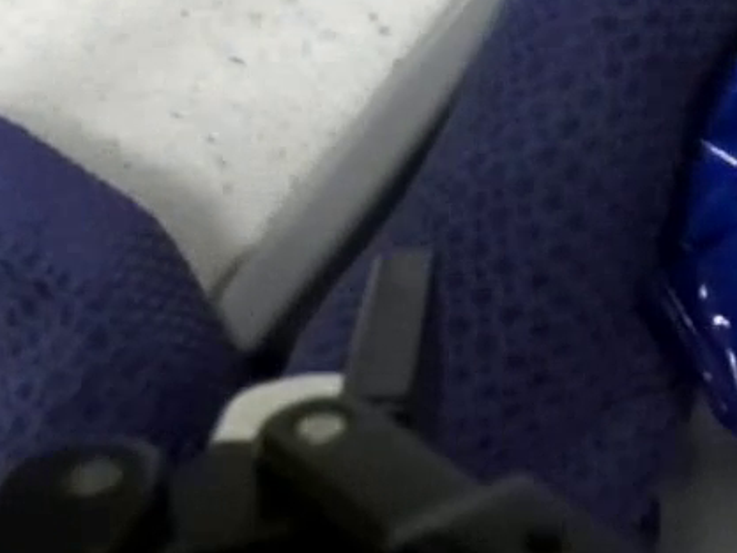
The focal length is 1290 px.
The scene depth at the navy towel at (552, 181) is 203 millimetres.
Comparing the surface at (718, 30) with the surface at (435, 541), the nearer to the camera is the surface at (435, 541).
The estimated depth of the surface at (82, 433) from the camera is 233 millimetres.
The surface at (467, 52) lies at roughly 232 millimetres from the camera.
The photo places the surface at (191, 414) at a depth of 242 millimetres.
